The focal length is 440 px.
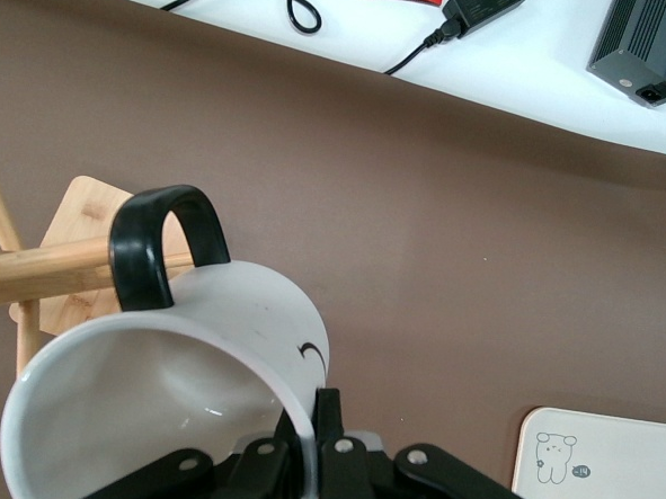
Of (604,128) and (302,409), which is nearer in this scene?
(302,409)

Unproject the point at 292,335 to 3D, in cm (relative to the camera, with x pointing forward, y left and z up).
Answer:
(14.9, 1.4, -2.9)

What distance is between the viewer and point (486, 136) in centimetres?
54.9

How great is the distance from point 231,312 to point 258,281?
35 millimetres

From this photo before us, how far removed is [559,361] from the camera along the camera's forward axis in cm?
55.8

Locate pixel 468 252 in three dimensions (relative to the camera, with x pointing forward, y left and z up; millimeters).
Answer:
(538, -168, -4)

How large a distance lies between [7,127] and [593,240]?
2.294 ft

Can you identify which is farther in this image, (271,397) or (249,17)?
(249,17)

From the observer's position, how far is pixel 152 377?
0.591 feet

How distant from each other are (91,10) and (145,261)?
0.472m

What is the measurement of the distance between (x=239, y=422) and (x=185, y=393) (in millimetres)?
29

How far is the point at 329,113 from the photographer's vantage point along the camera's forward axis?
0.510 metres

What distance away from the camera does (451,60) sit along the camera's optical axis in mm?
552

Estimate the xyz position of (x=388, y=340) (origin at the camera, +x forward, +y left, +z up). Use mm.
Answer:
(514, -65, -108)

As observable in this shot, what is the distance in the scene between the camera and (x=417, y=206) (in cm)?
52.7

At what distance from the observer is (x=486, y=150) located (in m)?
0.548

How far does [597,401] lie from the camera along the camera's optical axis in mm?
567

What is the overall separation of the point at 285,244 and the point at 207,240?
0.321m

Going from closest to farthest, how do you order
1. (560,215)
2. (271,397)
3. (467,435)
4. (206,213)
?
(206,213)
(271,397)
(467,435)
(560,215)

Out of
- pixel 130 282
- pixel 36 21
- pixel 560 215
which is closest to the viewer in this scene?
pixel 130 282

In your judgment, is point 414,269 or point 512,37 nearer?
point 414,269

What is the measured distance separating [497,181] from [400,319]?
21.5 centimetres

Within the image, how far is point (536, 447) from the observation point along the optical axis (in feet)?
1.784
